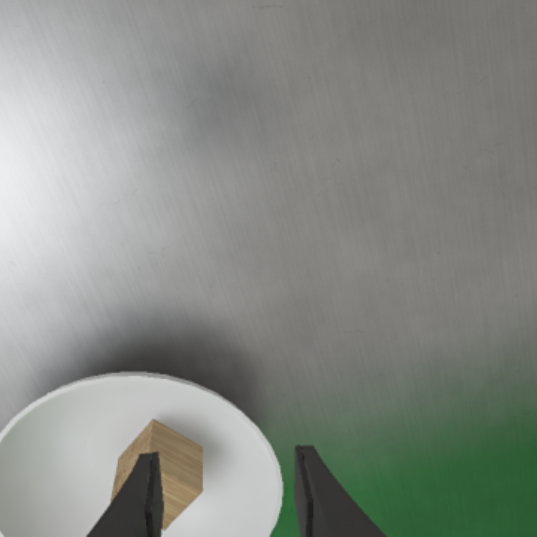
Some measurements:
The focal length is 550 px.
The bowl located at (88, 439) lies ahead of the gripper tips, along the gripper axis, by 22.5 cm.
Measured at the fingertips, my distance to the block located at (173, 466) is 25.9 cm.
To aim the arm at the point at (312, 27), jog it 5.2 cm right and 8.8 cm up.
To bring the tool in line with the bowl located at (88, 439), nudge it left.
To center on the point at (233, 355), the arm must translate right.
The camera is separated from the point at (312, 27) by 29.5 cm.
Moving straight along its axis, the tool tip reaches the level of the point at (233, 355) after 23.0 cm.
